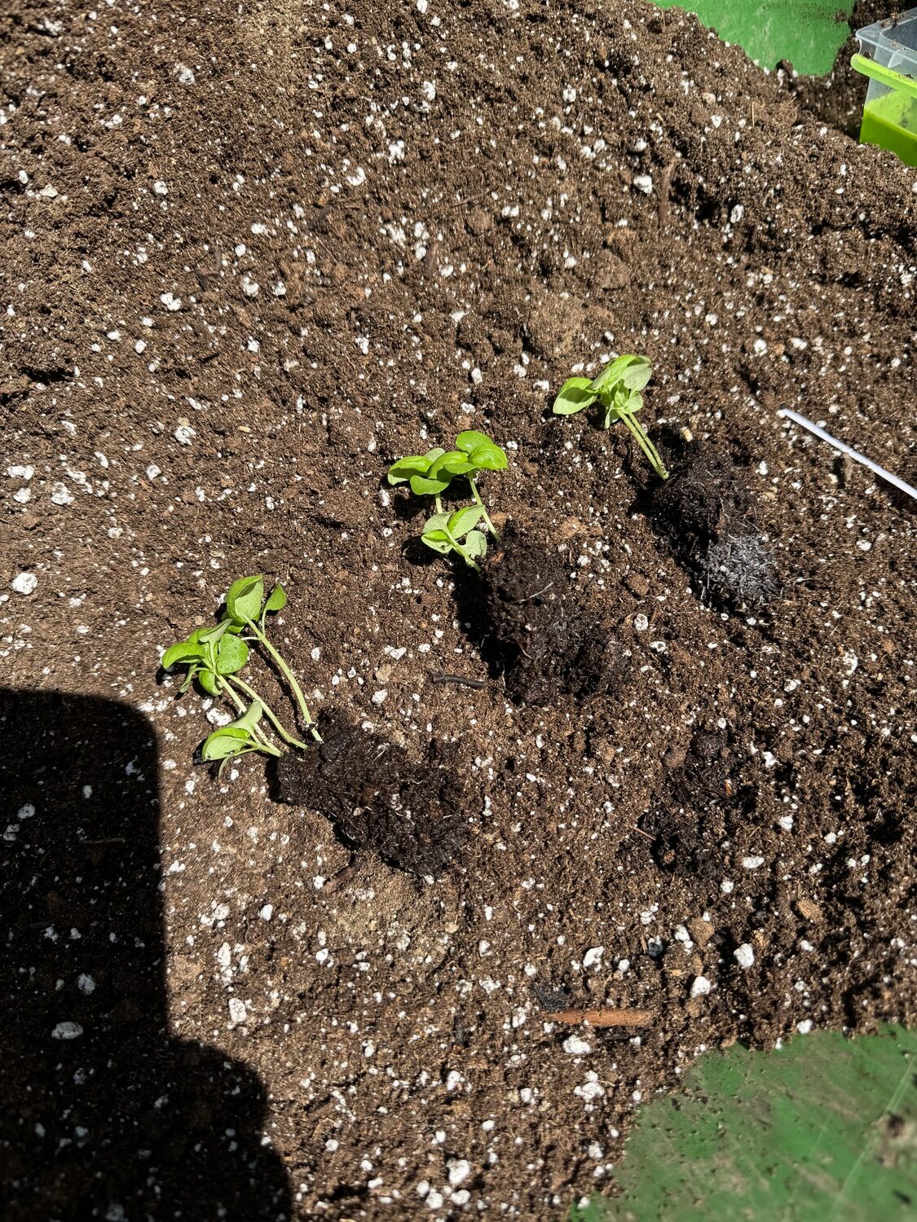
Seen from the camera, the seedling stem at 288,679 lies at a depth of 29.2 cm.
The clump of dark compost at 381,796 sits 27.5 cm from the camera.
The distance between the lens and the small green sprout at 227,679 is 28.8 cm.
Measured in 3D, the distance from the clump of dark compost at 381,796 to the seedling stem at 288,679 is 5.1 cm.
Judging by eye, the spot at pixel 283,683 is 29.7 cm from the camera.
The z-distance from the camera to the spot at pixel 172,965 is 26.2 cm.
In camera coordinates, the spot at pixel 337,194 has a depth of 27.8 cm.
